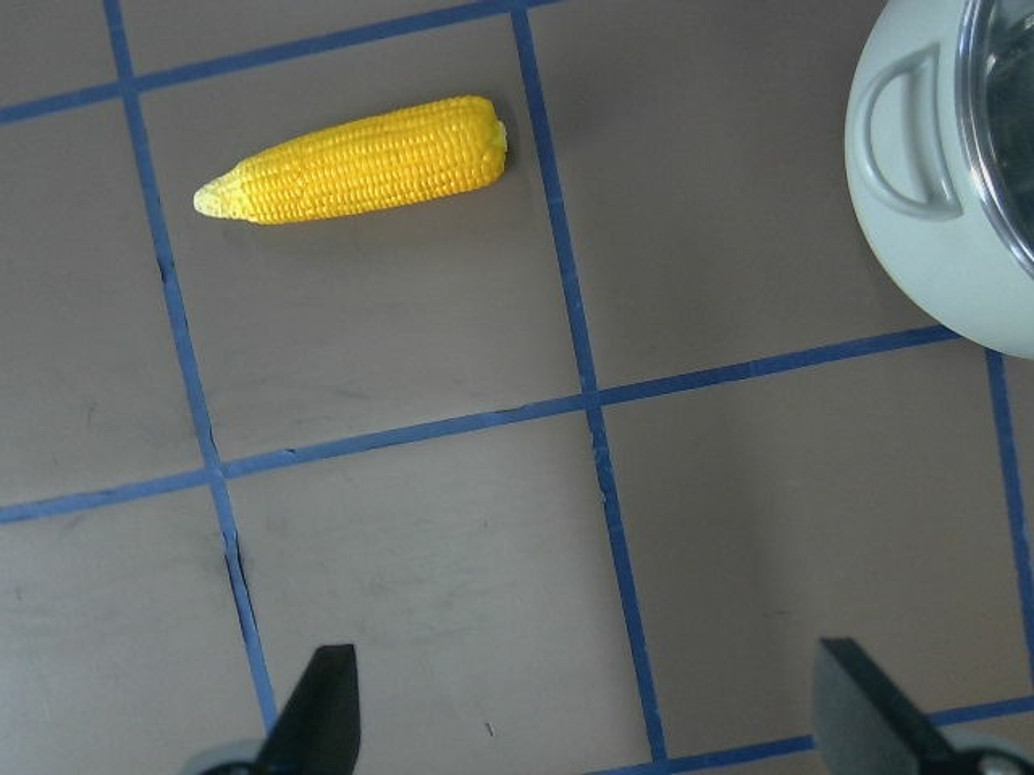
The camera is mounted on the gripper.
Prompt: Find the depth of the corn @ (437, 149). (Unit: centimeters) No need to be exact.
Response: 41 cm.

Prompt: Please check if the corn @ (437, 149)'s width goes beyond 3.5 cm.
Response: Yes.

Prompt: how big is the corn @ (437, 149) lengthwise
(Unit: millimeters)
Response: 187 mm.

